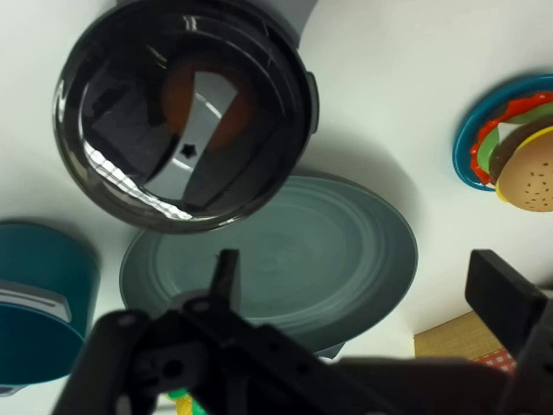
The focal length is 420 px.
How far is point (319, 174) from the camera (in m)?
0.30
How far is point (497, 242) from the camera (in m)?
0.42
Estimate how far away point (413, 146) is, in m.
0.33
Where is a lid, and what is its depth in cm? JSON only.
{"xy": [130, 155], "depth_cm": 20.3}
